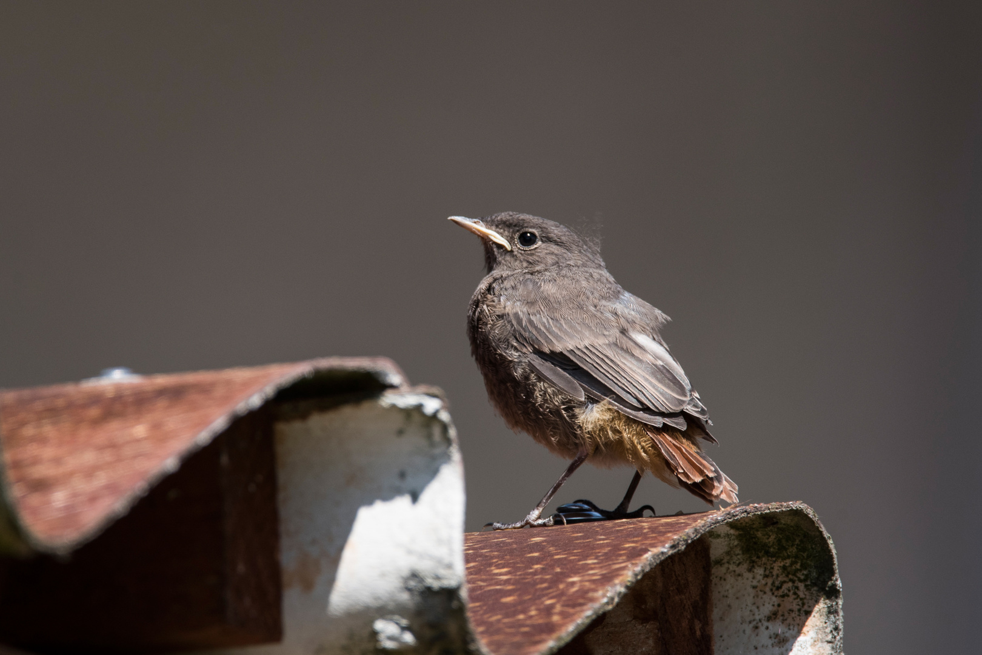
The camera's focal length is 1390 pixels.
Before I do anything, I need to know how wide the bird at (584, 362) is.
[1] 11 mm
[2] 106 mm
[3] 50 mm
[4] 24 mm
3
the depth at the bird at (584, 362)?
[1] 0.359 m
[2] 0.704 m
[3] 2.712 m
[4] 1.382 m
1
